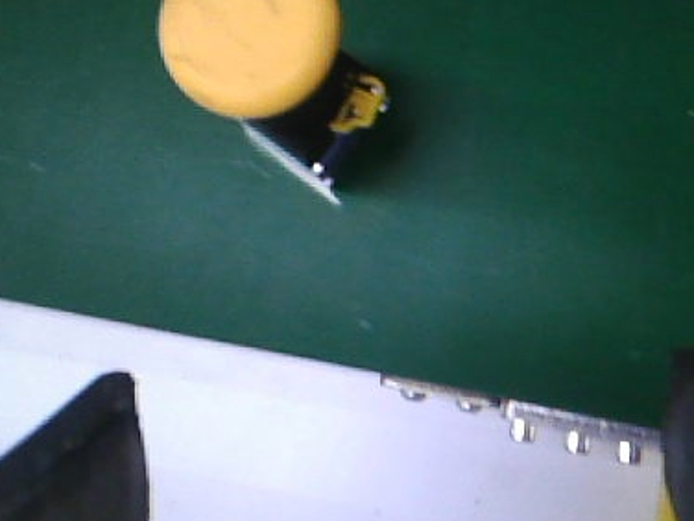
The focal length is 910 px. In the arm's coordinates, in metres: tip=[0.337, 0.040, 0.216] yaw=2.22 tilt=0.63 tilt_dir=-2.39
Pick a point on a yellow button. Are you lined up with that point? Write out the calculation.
Yellow button: pixel (250, 10)
Spot straight below the gripper: (460, 434)
Gap right in the image ≈ -0.031 m
Gap up in the image ≈ 0.078 m
Image right, in the arm's axes = (cos(yaw), sin(yaw)) = (cos(2.22), sin(2.22)) = (-0.605, 0.797)
Image up, in the arm's axes = (-sin(yaw), cos(yaw)) = (-0.797, -0.605)
Move = gap right × image right + gap up × image up = -0.031 × (-0.605, 0.797) + 0.078 × (-0.797, -0.605) = (-0.043, -0.072) m
Goal = tip + move = (0.337, 0.040) + (-0.043, -0.072) = (0.294, -0.032) m
Distance to move = √((-0.043)² + (-0.072)²) = 0.084 m
Lined up (within 0.02 m)? 0.084 ≥ 0.02, so no
